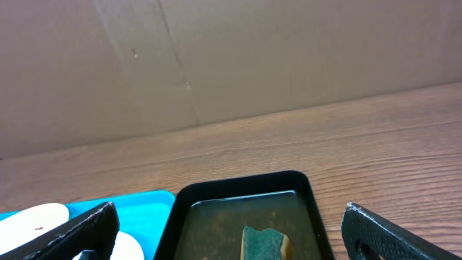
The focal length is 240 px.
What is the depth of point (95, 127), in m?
0.686
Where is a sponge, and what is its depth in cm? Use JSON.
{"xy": [265, 245], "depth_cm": 24.7}
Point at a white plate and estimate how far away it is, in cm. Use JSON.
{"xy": [42, 217], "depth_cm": 41.4}
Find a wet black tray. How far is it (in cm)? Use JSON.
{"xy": [262, 201], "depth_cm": 34.3}
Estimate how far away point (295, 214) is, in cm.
30.8
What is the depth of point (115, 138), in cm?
69.8
